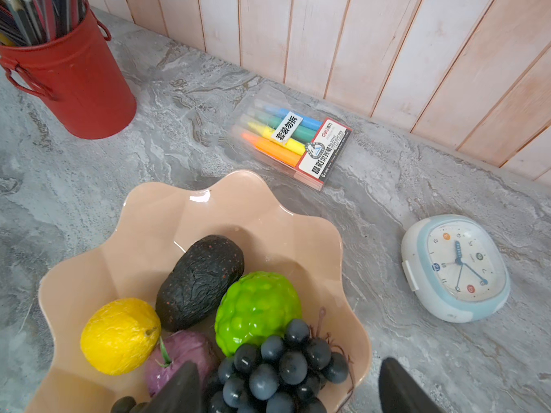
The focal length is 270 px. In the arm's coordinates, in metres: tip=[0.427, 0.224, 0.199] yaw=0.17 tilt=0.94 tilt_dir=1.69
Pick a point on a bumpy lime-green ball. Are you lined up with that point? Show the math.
Bumpy lime-green ball: at (261, 303)
Where the gripper would land if it went straight down: (275, 371)
Offset right in the picture ≈ -0.011 m
Offset up in the picture ≈ 0.042 m
Picture right, in the arm's axes = (cos(yaw), sin(yaw)) = (cos(0.17), sin(0.17)) = (0.986, 0.169)
Picture up, in the arm's axes = (-sin(yaw), cos(yaw)) = (-0.169, 0.986)
Move = offset right × picture right + offset up × picture up = -0.011 × (0.986, 0.169) + 0.042 × (-0.169, 0.986) = (-0.018, 0.040) m
Target = tip + move = (0.427, 0.224) + (-0.018, 0.040) = (0.409, 0.264) m
Length of the move = √((-0.018)² + 0.040²) = 0.044 m
Lined up (within 0.02 m)? 0.044 ≥ 0.02, so no
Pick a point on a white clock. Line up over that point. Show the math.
White clock: at (451, 258)
Where the gripper would land if it went straight down: (275, 371)
Offset right in the picture ≈ 0.181 m
Offset up in the picture ≈ 0.094 m
Picture right, in the arm's axes = (cos(yaw), sin(yaw)) = (cos(0.17), sin(0.17)) = (0.986, 0.169)
Picture up, in the arm's axes = (-sin(yaw), cos(yaw)) = (-0.169, 0.986)
Move = offset right × picture right + offset up × picture up = 0.181 × (0.986, 0.169) + 0.094 × (-0.169, 0.986) = (0.163, 0.123) m
Target = tip + move = (0.427, 0.224) + (0.163, 0.123) = (0.590, 0.347) m
Length of the move = √(0.163² + 0.123²) = 0.204 m
Already lined up (within 0.02 m)? 0.204 ≥ 0.02, so no
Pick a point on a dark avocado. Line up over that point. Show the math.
Dark avocado: at (210, 266)
Where the gripper would land if it went straight down: (275, 371)
Offset right in the picture ≈ -0.054 m
Offset up in the picture ≈ 0.073 m
Picture right, in the arm's axes = (cos(yaw), sin(yaw)) = (cos(0.17), sin(0.17)) = (0.986, 0.169)
Picture up, in the arm's axes = (-sin(yaw), cos(yaw)) = (-0.169, 0.986)
Move = offset right × picture right + offset up × picture up = -0.054 × (0.986, 0.169) + 0.073 × (-0.169, 0.986) = (-0.066, 0.063) m
Target = tip + move = (0.427, 0.224) + (-0.066, 0.063) = (0.361, 0.287) m
Length of the move = √((-0.066)² + 0.063²) = 0.091 m
Already lined up (within 0.02 m)? 0.091 ≥ 0.02, so no
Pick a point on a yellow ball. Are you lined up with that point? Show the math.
Yellow ball: at (120, 334)
Where the gripper would land if it went straight down: (275, 371)
Offset right in the picture ≈ -0.110 m
Offset up in the picture ≈ 0.023 m
Picture right, in the arm's axes = (cos(yaw), sin(yaw)) = (cos(0.17), sin(0.17)) = (0.986, 0.169)
Picture up, in the arm's axes = (-sin(yaw), cos(yaw)) = (-0.169, 0.986)
Move = offset right × picture right + offset up × picture up = -0.110 × (0.986, 0.169) + 0.023 × (-0.169, 0.986) = (-0.112, 0.004) m
Target = tip + move = (0.427, 0.224) + (-0.112, 0.004) = (0.315, 0.228) m
Length of the move = √((-0.112)² + 0.004²) = 0.112 m
Lined up (within 0.02 m)? 0.112 ≥ 0.02, so no
